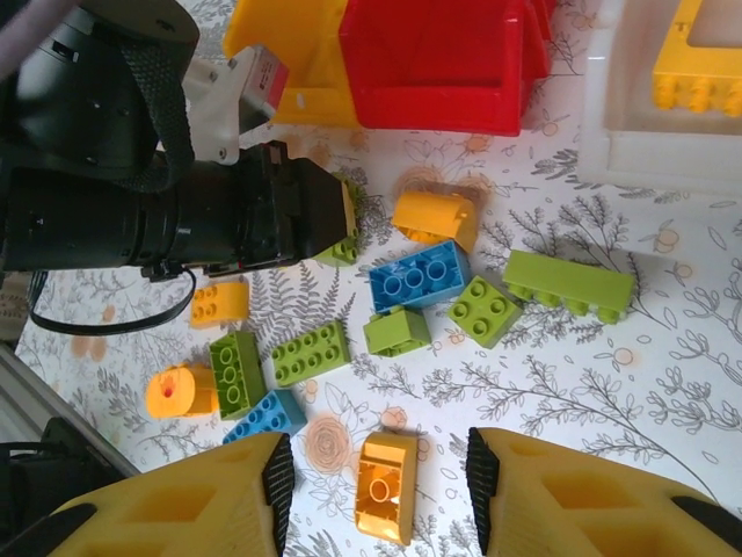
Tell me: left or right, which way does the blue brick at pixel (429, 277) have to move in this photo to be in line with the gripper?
Left
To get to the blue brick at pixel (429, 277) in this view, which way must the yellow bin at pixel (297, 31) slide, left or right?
Right
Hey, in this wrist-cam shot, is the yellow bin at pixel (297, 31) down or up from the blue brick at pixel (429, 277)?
Up
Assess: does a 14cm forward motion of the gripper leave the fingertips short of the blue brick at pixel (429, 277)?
Yes
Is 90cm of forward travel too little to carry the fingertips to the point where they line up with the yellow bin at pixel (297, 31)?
No
